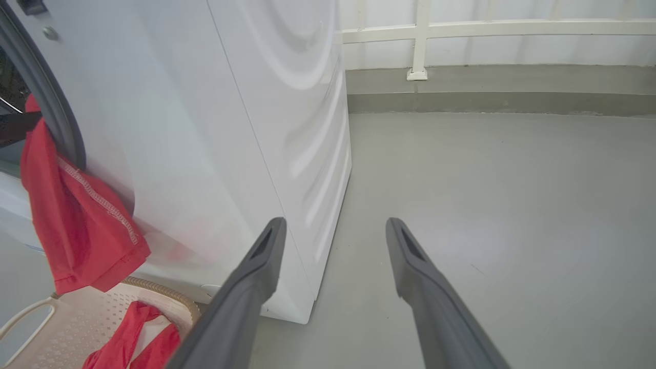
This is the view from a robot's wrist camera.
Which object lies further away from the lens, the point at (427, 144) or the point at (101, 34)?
the point at (427, 144)
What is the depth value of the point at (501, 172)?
approx. 685 millimeters
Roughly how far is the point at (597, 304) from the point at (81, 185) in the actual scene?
approx. 776 millimeters
